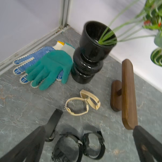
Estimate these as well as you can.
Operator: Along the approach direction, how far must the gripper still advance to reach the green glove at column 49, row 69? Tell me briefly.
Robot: About 9.3 inches along the axis.
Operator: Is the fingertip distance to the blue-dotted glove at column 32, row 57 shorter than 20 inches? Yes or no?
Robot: Yes.
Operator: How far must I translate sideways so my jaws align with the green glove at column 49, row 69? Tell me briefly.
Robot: Looks like 5.2 inches to the left.
